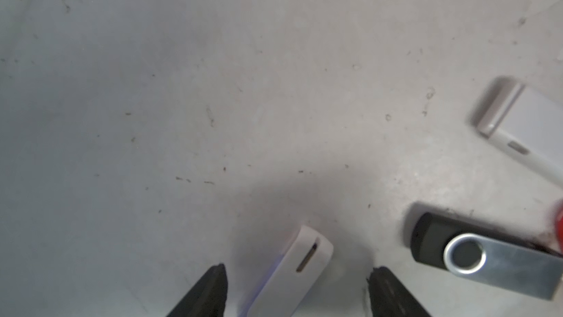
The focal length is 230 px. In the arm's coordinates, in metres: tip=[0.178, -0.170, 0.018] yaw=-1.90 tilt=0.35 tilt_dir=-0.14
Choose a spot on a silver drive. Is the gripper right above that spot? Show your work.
Silver drive: pixel (527, 271)
Spot straight below the gripper: (303, 270)
Offset right in the image: about 0.085 m
Offset up in the image: about 0.009 m
Image right, in the arm's axes = (cos(yaw), sin(yaw)) = (cos(-1.90), sin(-1.90)) = (-0.323, -0.946)
Image up, in the arm's axes = (-sin(yaw), cos(yaw)) = (0.946, -0.323)
Move = offset right * image right + offset up * image up = 0.085 * (-0.323, -0.946) + 0.009 * (0.946, -0.323) = (-0.019, -0.083) m
New position = tip + move = (0.178, -0.170) + (-0.019, -0.083) = (0.159, -0.253) m
Length of the move = sqrt((-0.019)^2 + (-0.083)^2) = 0.085 m
Lined up (within 0.02 m)? 0.085 >= 0.02, so no
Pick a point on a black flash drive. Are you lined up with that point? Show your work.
Black flash drive: pixel (484, 255)
Spot straight below the gripper: (303, 270)
Offset right in the image: about 0.068 m
Offset up in the image: about 0.015 m
Image right, in the arm's axes = (cos(yaw), sin(yaw)) = (cos(-1.90), sin(-1.90)) = (-0.323, -0.946)
Image up, in the arm's axes = (-sin(yaw), cos(yaw)) = (0.946, -0.323)
Move = offset right * image right + offset up * image up = 0.068 * (-0.323, -0.946) + 0.015 * (0.946, -0.323) = (-0.008, -0.069) m
New position = tip + move = (0.178, -0.170) + (-0.008, -0.069) = (0.170, -0.239) m
Length of the move = sqrt((-0.008)^2 + (-0.069)^2) = 0.069 m
Lined up (within 0.02 m)? 0.069 >= 0.02, so no
